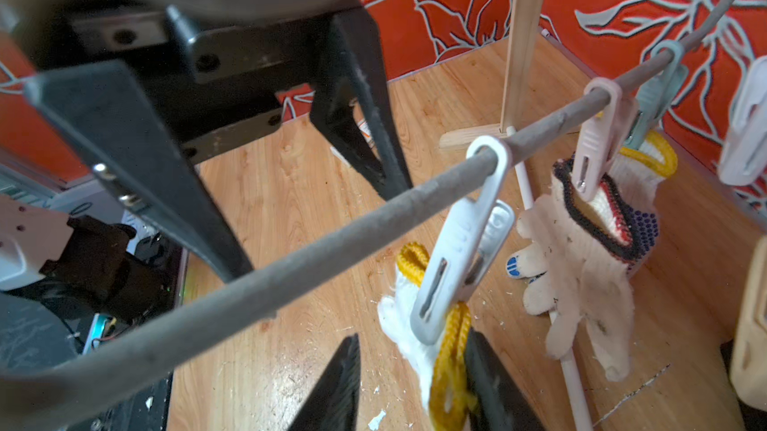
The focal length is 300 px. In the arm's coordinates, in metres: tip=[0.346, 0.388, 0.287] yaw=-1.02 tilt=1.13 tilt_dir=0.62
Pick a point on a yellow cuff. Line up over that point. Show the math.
Yellow cuff: pixel (449, 363)
Where the gripper would land: (449, 405)
Error right in the picture: about 0.011 m
Error up in the picture: about -0.005 m, after correcting for the viewing angle (in raw pixels, the point is above the landing spot)
Picture right, in the arm's axes = (cos(yaw), sin(yaw)) = (cos(-1.02), sin(-1.02)) = (0.523, -0.852)
Picture up, in the arm's axes = (-sin(yaw), cos(yaw)) = (0.852, 0.523)
Move = error right * picture right + error up * picture up = 0.011 * (0.523, -0.852) + (-0.005) * (0.852, 0.523) = (0.001, -0.012) m
Target = tip + move = (0.346, 0.388) + (0.001, -0.012) = (0.347, 0.376) m
Distance to move = sqrt(0.001^2 + (-0.012)^2) = 0.012 m
Lined up before moving (within 0.02 m)? 0.012 < 0.02, so yes
